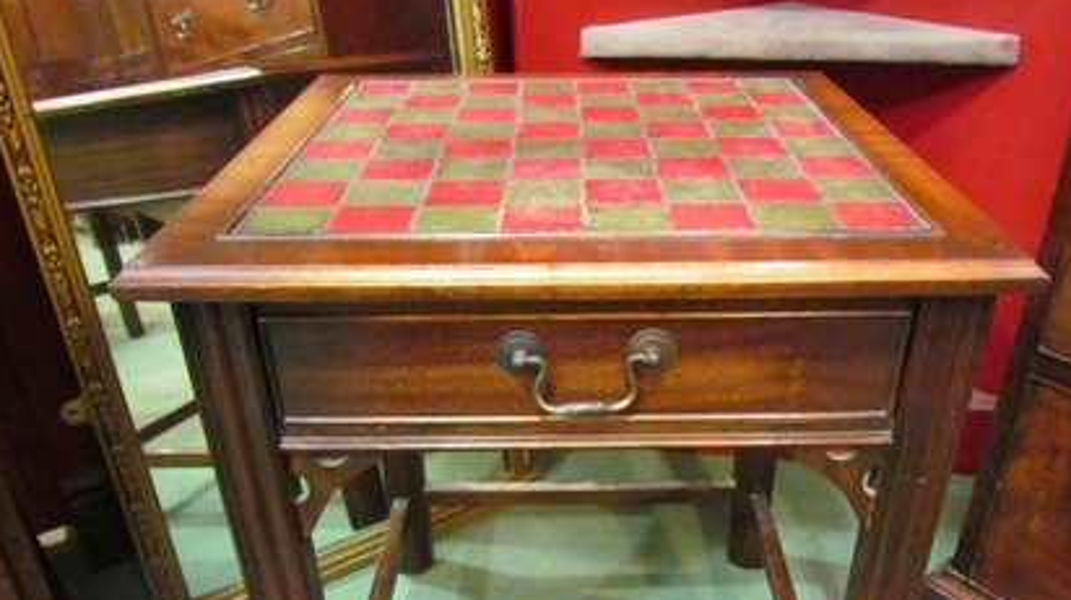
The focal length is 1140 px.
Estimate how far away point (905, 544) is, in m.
0.668
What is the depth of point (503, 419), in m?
0.614
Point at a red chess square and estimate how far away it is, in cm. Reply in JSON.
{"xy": [370, 222], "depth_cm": 60.2}
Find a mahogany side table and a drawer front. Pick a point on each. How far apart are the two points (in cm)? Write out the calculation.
Mahogany side table: at (583, 349), depth ≈ 59.5 cm
Drawer front: at (586, 372), depth ≈ 60.3 cm
Difference across the image ≈ 1.2 cm
Depth difference = 60.3 - 59.5 = 0.8 cm
Distance = √(difference across the image² + depth difference²) = √(1.2² + 0.8²) = 1.4 cm
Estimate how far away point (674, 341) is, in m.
0.593
